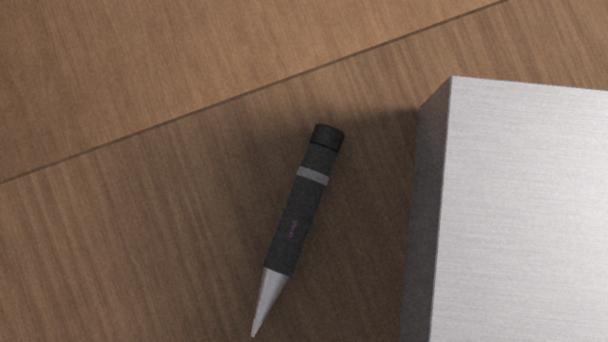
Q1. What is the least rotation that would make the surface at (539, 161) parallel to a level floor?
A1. 0°

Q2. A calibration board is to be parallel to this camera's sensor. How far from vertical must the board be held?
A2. 85°

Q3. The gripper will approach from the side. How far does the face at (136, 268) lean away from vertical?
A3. 90°

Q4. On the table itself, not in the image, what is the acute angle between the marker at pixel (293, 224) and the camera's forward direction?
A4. 24°

